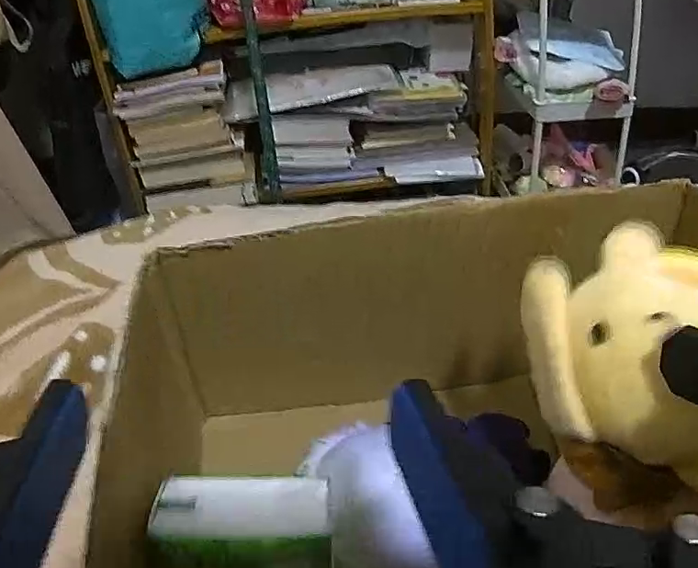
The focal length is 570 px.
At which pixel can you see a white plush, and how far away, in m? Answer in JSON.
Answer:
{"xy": [372, 507], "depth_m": 0.187}

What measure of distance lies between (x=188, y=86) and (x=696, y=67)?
1.274m

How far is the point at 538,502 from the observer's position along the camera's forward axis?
0.266 feet

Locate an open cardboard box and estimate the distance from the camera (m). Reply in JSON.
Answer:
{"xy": [275, 314], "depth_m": 0.230}

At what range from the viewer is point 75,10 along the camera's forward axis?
0.847 metres

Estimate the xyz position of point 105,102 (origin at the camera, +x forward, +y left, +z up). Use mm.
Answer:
(865, 408, 309)

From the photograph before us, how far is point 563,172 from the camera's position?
1.020m

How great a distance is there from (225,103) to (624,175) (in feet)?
2.931

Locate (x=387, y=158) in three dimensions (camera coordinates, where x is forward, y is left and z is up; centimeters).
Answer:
(105.3, -7.5, 23.4)

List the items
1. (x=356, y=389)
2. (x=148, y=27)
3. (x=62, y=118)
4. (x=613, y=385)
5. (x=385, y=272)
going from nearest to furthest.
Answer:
1. (x=613, y=385)
2. (x=385, y=272)
3. (x=356, y=389)
4. (x=148, y=27)
5. (x=62, y=118)

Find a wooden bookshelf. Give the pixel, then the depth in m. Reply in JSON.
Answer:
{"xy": [396, 12], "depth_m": 0.856}

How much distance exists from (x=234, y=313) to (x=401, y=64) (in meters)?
0.890

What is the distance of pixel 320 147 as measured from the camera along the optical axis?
1009 mm

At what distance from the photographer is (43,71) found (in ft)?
2.837

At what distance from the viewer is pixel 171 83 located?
2.799ft

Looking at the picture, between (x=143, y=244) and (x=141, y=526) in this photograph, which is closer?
(x=141, y=526)

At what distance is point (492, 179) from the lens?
1117 mm

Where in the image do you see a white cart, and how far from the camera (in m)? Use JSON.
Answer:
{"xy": [579, 57], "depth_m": 0.833}

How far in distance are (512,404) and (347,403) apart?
82 millimetres

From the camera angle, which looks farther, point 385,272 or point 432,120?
point 432,120

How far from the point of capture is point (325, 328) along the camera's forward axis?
0.239 meters
